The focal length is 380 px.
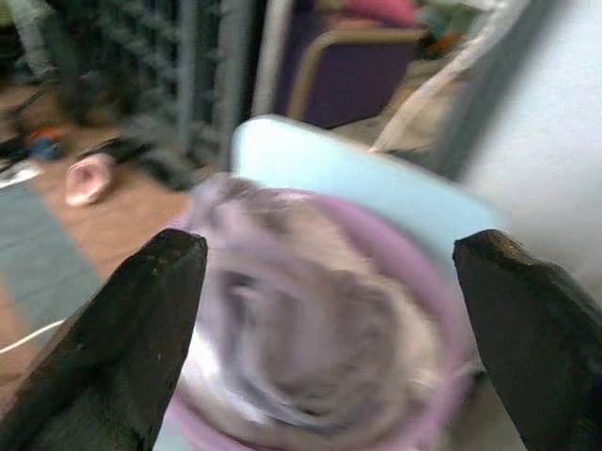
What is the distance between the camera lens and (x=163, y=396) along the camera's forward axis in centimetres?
7.9

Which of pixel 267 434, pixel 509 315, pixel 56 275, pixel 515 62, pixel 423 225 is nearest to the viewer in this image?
pixel 509 315

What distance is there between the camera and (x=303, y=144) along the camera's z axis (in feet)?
1.57

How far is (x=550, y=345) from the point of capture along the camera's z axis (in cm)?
6.7

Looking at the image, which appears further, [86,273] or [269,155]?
[86,273]

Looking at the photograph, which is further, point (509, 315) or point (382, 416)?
point (382, 416)

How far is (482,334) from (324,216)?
1.222ft

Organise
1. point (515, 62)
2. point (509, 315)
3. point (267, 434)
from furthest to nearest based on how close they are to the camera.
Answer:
point (515, 62) → point (267, 434) → point (509, 315)

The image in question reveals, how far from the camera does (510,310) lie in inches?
3.10

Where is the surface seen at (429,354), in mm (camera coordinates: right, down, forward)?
(113, 119, 336)

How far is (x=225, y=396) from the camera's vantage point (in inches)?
10.12

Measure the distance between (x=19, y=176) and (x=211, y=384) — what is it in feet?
4.23

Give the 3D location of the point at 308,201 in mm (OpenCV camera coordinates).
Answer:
(9, -23, 464)

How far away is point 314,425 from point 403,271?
8.29 inches

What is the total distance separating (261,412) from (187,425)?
4.8 cm

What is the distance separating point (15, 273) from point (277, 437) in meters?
0.99

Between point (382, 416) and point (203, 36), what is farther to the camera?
point (203, 36)

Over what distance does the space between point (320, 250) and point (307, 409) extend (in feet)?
0.61

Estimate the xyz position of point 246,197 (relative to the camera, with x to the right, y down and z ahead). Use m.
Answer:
(-0.053, -0.022, 0.372)

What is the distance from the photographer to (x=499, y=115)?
0.72m

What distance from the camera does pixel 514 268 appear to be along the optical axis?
0.255 ft

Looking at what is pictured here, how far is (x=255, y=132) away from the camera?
49.2 centimetres

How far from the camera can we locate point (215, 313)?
0.863 feet
